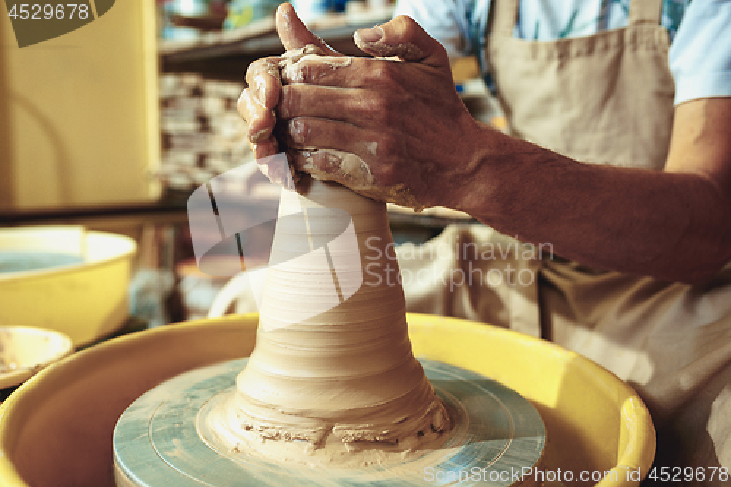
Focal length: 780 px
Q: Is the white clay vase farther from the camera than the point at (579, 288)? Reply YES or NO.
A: NO
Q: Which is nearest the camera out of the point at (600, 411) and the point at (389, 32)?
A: the point at (389, 32)
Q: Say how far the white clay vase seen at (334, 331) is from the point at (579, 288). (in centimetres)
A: around 39.5 cm
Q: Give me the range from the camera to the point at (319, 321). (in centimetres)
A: around 65.1 cm
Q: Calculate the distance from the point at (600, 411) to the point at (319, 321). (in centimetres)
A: around 28.5 cm
